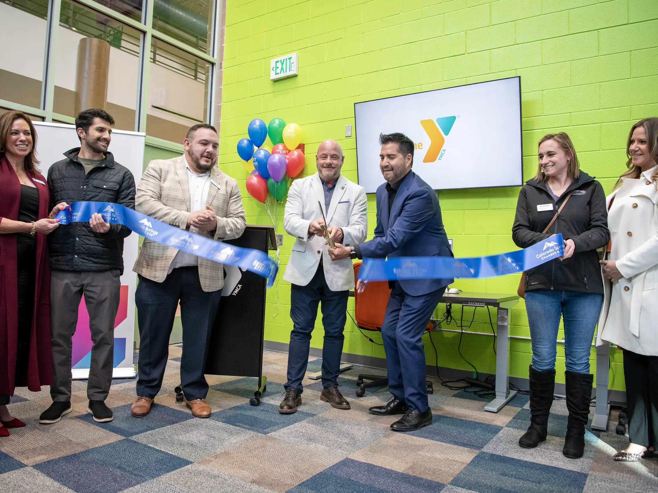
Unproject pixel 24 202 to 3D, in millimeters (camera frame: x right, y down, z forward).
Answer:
(-1520, -218, 2344)

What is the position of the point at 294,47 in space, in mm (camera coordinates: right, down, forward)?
(-355, -2063, 4916)

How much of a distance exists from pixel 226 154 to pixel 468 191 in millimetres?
2776

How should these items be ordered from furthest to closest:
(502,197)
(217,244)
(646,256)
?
(502,197)
(217,244)
(646,256)

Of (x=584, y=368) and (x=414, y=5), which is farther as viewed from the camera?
(x=414, y=5)

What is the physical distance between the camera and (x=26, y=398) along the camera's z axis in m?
2.83

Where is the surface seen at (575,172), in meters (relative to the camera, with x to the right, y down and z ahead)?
(1.21, -0.36, 2.37)

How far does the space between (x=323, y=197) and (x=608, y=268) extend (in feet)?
5.24

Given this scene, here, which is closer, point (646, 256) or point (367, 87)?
point (646, 256)

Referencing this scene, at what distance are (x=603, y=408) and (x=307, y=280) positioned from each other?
6.09 ft

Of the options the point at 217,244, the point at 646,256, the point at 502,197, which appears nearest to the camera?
the point at 646,256

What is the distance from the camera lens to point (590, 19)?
3.50 m

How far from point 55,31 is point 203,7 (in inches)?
75.8

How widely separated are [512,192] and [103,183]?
2906 millimetres

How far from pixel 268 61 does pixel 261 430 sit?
397 cm

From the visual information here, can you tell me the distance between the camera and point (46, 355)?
241cm

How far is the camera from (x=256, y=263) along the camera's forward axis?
259 cm

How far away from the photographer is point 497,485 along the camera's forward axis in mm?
1876

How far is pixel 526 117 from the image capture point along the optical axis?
12.1 ft

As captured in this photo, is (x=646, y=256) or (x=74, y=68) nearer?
(x=646, y=256)

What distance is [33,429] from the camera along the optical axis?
230 centimetres

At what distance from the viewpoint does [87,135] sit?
101 inches

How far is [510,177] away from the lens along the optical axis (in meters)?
3.69
